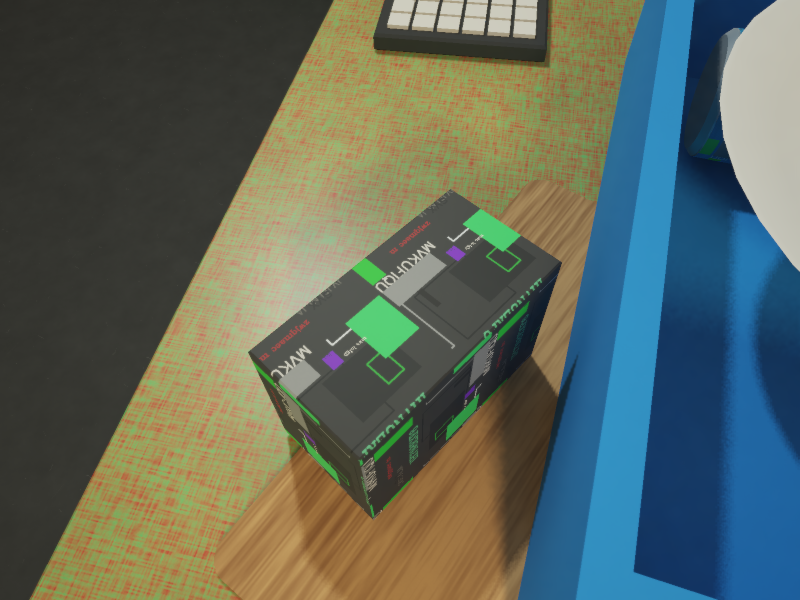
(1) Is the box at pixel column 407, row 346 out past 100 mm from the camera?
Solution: Yes.
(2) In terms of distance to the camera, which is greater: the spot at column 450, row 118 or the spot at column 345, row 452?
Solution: The spot at column 450, row 118.
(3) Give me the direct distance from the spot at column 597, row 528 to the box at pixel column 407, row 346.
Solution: Approximately 97 mm.
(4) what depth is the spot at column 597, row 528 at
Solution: Approximately 149 mm.
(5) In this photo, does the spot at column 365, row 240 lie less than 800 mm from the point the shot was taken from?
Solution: Yes.
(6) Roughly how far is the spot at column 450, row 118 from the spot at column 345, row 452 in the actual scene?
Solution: Approximately 281 mm.
